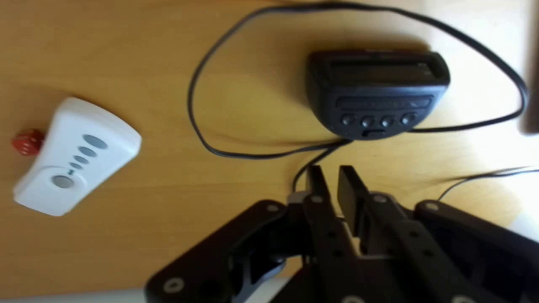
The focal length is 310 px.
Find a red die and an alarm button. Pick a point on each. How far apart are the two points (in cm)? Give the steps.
Red die: at (28, 142), depth: about 23.9 cm
Alarm button: at (387, 120), depth: about 22.3 cm
Gap in the image plane: about 27.2 cm
Depth gap = 23.9 - 22.3 = 1.6 cm
Total distance = sqrt(gap in the image plane^2 + depth gap^2) = sqrt(27.2^2 + 1.6^2) = 27.2 cm
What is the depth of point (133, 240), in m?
0.365
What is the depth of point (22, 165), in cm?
27.2
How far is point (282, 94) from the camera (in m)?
0.245
